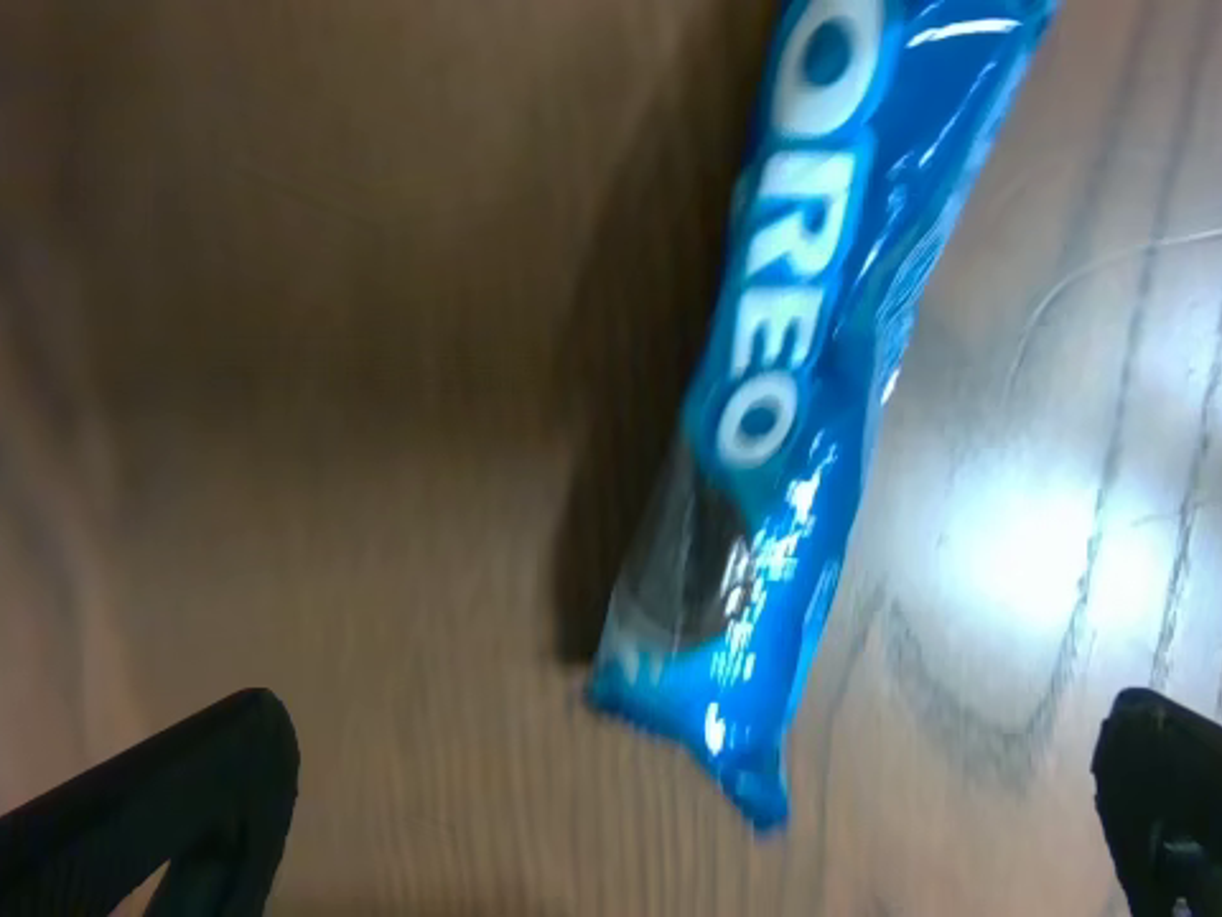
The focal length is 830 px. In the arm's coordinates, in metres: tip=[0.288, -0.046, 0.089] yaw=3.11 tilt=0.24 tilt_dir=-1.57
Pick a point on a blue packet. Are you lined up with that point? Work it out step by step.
Blue packet: at (894, 72)
Where the gripper would land: (696, 581)
Offset right in the image ~ 0.032 m
Offset up in the image ~ 0.088 m
Image right, in the arm's axes = (cos(yaw), sin(yaw)) = (cos(3.11), sin(3.11)) = (-1.000, 0.032)
Image up, in the arm's axes = (-sin(yaw), cos(yaw)) = (-0.032, -1.000)
Move = offset right * image right + offset up * image up = 0.032 * (-1.000, 0.032) + 0.088 * (-0.032, -1.000) = (-0.035, -0.087) m
Goal = tip + move = (0.288, -0.046) + (-0.035, -0.087) = (0.253, -0.133) m
Distance to move = sqrt((-0.035)**2 + (-0.087)**2) = 0.094 m
Lined up (within 0.02 m)? 0.094 >= 0.02, so no
